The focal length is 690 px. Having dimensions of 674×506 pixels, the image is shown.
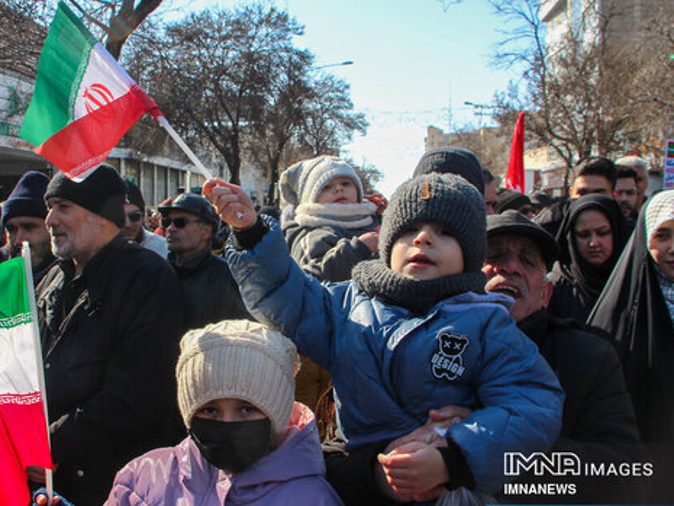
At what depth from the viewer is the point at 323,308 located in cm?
212

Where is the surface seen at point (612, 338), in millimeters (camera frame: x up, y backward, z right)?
(-326, -2744, 1047)

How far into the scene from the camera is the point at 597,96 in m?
20.6

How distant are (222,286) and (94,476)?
4.07 feet

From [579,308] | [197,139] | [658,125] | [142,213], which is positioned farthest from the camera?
[197,139]

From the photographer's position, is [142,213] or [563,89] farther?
[563,89]

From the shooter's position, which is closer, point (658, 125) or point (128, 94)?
point (128, 94)

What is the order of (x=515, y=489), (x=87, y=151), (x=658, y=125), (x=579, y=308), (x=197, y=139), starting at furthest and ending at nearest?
(x=197, y=139) → (x=658, y=125) → (x=579, y=308) → (x=87, y=151) → (x=515, y=489)

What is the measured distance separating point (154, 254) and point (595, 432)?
1880mm

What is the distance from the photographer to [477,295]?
1.95 metres

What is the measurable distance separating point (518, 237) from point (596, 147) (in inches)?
817

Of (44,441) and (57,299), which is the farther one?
(57,299)

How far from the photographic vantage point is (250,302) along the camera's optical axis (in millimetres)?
2024

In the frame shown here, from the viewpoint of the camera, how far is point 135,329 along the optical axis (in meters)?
2.75

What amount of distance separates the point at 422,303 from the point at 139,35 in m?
11.7

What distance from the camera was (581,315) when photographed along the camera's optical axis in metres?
3.46

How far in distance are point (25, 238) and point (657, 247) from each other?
329 cm

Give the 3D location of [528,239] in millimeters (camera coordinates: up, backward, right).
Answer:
(48, -2542, 682)

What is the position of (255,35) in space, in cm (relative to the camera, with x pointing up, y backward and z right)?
(713, -2224, -267)

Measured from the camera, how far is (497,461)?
1766mm

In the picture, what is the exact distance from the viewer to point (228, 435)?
1.95m

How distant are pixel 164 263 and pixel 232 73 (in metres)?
19.8

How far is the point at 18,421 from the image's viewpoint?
6.97 feet
